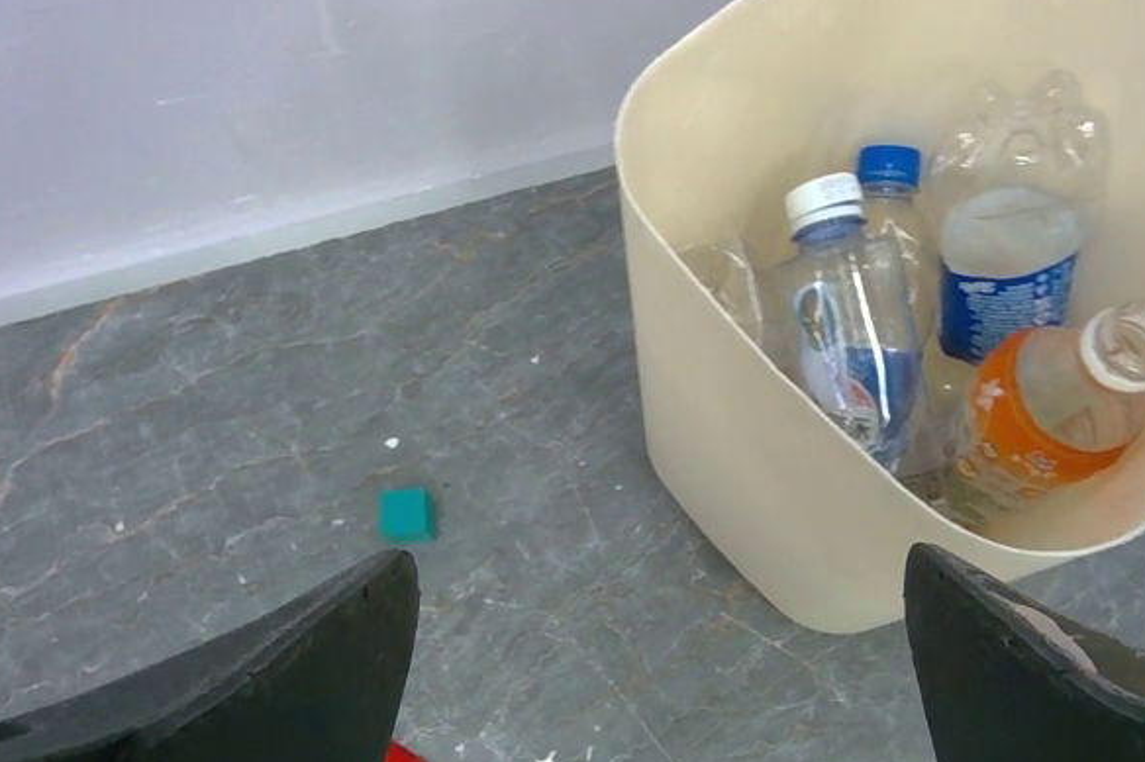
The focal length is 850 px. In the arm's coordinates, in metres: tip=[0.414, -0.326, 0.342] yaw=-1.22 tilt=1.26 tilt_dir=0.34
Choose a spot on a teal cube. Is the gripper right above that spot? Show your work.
Teal cube: pixel (402, 506)
Where the gripper would land: (643, 723)
Offset right in the image ≈ -0.132 m
Offset up in the image ≈ 0.112 m
Image right, in the arm's axes = (cos(yaw), sin(yaw)) = (cos(-1.22), sin(-1.22)) = (0.344, -0.939)
Image up, in the arm's axes = (-sin(yaw), cos(yaw)) = (0.939, 0.344)
Move = offset right * image right + offset up * image up = -0.132 * (0.344, -0.939) + 0.112 * (0.939, 0.344) = (0.060, 0.162) m
Target = tip + move = (0.414, -0.326) + (0.060, 0.162) = (0.474, -0.164) m
Distance to move = sqrt(0.060^2 + 0.162^2) = 0.173 m
Lined up (within 0.02 m)? 0.173 >= 0.02, so no
